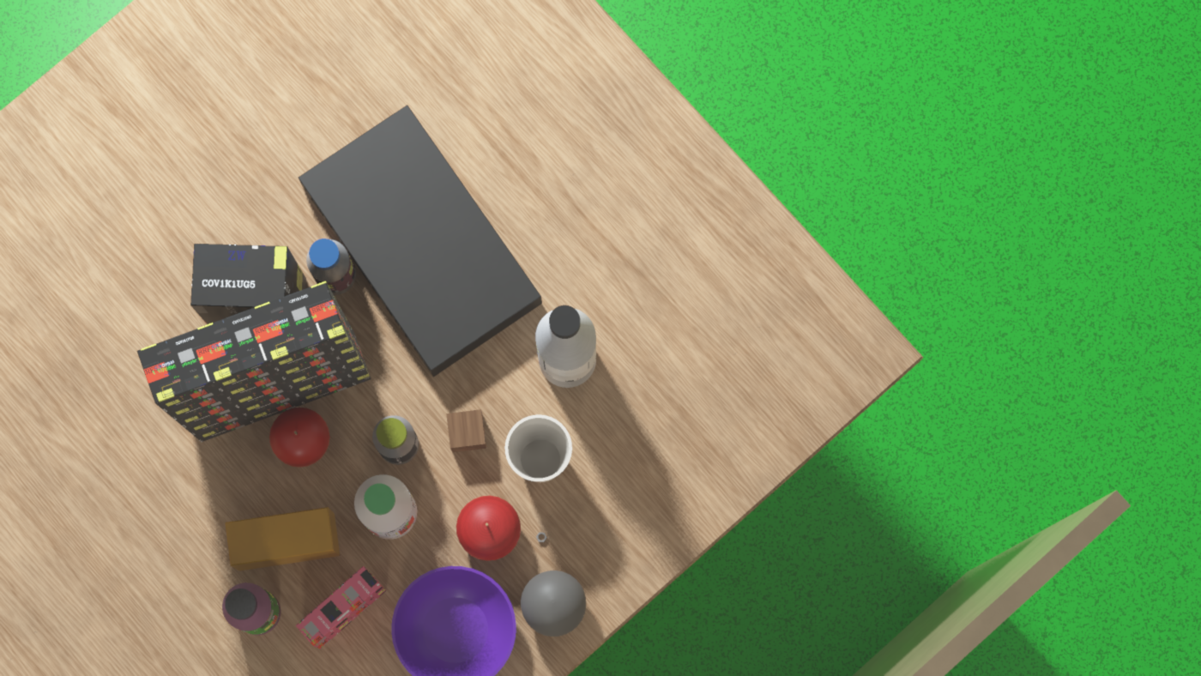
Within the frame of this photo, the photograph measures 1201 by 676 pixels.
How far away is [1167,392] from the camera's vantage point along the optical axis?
3.468 meters

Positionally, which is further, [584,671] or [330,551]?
[584,671]

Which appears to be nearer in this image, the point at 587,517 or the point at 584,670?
the point at 587,517

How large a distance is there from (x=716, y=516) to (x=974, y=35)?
3.839ft

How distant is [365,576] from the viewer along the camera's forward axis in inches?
100.51

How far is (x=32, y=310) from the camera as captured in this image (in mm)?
2670

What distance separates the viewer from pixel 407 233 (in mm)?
2640

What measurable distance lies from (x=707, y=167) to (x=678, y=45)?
34.78 inches

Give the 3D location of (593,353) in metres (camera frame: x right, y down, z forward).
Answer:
(-0.007, 0.015, 2.543)

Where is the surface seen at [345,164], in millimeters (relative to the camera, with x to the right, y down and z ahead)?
(-265, -181, 2652)

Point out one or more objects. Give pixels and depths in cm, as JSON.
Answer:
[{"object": "bowl", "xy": [454, 624], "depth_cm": 261.1}, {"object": "bottle", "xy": [251, 608], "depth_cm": 248.8}]

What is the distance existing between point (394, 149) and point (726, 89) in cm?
97.7

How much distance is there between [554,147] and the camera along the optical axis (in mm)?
2700

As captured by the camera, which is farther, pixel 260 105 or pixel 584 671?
pixel 584 671

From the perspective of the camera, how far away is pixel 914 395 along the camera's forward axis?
346.7cm

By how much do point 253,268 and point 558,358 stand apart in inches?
12.32

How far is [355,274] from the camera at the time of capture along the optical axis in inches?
105.26

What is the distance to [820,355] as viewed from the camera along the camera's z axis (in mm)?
2662
